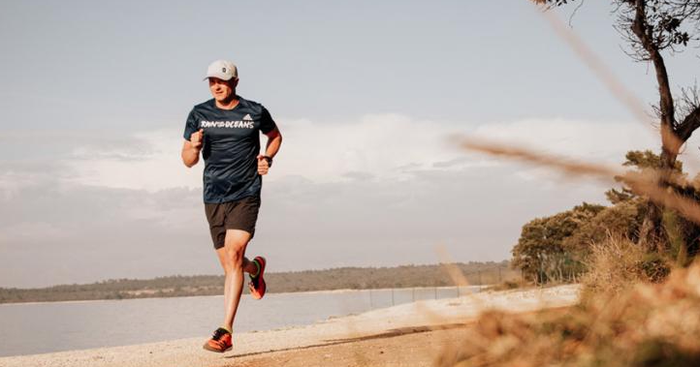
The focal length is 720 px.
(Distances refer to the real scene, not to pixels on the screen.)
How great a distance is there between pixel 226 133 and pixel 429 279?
5458 millimetres

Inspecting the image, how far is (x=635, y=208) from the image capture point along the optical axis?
2560 cm

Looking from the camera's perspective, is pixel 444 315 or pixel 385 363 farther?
pixel 385 363

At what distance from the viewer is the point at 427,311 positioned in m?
1.74

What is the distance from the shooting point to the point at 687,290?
164 centimetres

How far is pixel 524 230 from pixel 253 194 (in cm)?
3276

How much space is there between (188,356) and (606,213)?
19.2 meters

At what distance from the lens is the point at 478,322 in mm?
1929

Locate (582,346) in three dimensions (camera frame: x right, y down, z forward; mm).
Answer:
(537, 377, 1627)

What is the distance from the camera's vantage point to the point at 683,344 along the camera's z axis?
1.25 metres

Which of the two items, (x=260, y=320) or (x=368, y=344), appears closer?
(x=368, y=344)

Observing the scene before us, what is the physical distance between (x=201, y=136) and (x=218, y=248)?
1.26 meters

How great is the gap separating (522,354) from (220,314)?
4849 cm

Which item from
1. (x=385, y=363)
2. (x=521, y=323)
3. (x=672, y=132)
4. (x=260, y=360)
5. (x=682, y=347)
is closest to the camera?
(x=682, y=347)

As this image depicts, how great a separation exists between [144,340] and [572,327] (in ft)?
85.7

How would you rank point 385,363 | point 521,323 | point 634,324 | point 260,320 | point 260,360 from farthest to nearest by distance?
point 260,320, point 260,360, point 385,363, point 521,323, point 634,324

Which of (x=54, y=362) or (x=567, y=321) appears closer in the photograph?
(x=567, y=321)

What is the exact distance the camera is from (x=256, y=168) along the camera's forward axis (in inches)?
311

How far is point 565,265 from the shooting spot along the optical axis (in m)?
23.2

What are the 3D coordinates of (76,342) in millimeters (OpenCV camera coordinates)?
(-11215, 6534, 30174)

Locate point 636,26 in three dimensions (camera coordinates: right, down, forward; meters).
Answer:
(5.18, -2.84, 12.70)

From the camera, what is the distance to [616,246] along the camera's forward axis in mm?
7849

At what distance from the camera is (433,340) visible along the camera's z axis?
623cm
